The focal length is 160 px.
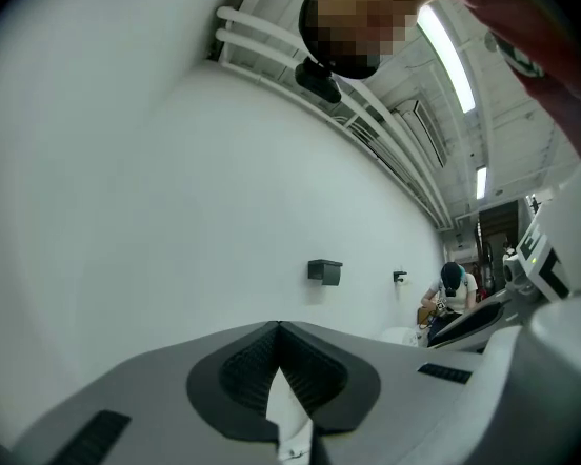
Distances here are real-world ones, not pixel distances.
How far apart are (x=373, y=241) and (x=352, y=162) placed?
31.96 inches

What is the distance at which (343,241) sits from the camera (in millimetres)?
1082

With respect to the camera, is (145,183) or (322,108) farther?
(322,108)

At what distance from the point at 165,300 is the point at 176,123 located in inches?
34.71

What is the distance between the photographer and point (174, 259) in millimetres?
522

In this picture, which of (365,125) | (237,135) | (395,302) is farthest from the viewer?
(365,125)

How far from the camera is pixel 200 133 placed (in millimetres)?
718

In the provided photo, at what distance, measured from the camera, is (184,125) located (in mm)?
677

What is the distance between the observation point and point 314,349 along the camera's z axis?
0.070m

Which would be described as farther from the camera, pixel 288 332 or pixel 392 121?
pixel 392 121

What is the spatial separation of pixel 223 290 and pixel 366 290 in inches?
39.87

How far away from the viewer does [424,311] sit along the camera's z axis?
5.100ft

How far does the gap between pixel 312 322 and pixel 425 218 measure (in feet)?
11.994

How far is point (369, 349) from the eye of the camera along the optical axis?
0.209ft

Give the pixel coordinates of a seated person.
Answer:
[454, 290]

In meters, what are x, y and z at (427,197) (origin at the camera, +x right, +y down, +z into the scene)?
(2.629, -0.710, 2.521)

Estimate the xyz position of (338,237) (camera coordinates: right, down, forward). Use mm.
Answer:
(326, 30, 1062)

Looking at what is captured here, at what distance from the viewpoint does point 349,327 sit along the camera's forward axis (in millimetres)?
911
